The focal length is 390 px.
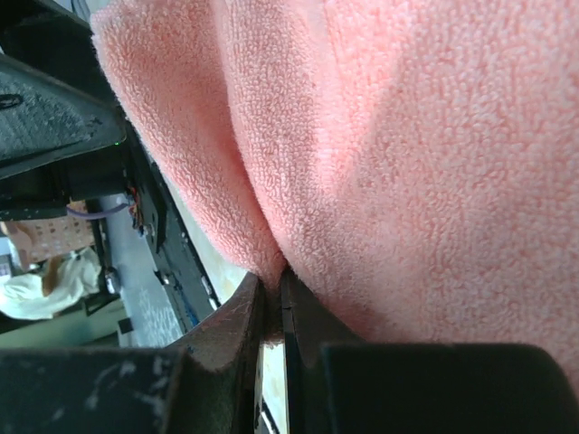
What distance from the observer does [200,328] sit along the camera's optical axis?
87 mm

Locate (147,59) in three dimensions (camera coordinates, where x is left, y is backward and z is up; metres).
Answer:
(0.046, -0.125, 0.051)

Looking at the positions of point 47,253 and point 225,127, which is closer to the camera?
point 225,127

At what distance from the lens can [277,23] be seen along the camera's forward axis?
0.360 feet

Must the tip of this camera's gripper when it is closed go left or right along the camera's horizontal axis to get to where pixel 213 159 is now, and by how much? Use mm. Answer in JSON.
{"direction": "left", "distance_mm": 22}

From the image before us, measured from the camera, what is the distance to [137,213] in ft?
1.361

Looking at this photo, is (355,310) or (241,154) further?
(241,154)

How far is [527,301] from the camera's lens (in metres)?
0.069

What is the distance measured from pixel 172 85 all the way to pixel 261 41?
0.113 feet

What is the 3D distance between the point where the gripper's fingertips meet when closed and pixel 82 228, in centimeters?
81.5

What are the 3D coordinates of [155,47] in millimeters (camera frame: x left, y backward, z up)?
(43, -125, 54)

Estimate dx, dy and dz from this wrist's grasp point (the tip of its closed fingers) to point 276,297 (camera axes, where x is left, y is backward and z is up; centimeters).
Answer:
(0.0, 1.9, -0.5)

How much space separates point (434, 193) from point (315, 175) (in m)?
0.039

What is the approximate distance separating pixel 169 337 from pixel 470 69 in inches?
17.29

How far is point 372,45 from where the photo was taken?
82 mm

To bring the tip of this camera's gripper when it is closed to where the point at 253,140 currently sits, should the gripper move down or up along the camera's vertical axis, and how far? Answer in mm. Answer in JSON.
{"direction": "up", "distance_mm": 45}

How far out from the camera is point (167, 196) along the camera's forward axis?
1.088ft

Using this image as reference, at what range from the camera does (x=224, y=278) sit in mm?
256

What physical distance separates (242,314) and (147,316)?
51.5 cm

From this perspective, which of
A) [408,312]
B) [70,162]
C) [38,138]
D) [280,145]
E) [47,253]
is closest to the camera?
[408,312]

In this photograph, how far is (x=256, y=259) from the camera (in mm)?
129

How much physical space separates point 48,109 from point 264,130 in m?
0.083

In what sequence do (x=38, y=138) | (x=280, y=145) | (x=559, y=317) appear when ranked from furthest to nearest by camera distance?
(x=38, y=138) > (x=280, y=145) > (x=559, y=317)

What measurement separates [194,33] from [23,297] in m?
3.051

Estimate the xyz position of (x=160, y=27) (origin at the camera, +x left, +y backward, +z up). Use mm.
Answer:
(41, -123, 60)

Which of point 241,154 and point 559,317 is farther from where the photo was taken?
point 241,154

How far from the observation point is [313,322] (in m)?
0.089
